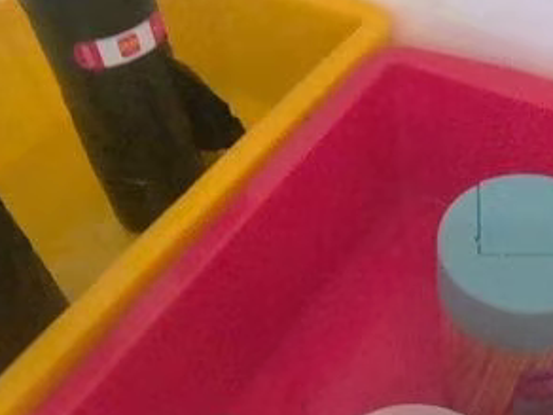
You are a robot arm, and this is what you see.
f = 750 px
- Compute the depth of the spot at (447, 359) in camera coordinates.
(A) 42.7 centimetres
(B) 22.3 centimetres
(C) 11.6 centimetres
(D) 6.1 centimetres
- (B) 22.3 centimetres
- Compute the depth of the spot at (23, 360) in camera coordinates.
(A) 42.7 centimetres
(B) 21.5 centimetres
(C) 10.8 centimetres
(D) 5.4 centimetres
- (B) 21.5 centimetres
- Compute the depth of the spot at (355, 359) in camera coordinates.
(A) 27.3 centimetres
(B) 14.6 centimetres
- (A) 27.3 centimetres
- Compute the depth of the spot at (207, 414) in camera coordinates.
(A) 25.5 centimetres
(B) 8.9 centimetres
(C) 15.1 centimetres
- (A) 25.5 centimetres
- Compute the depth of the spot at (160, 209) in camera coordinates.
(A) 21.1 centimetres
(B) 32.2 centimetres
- (B) 32.2 centimetres
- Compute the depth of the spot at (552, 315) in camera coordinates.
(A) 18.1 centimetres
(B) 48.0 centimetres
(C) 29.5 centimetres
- (A) 18.1 centimetres
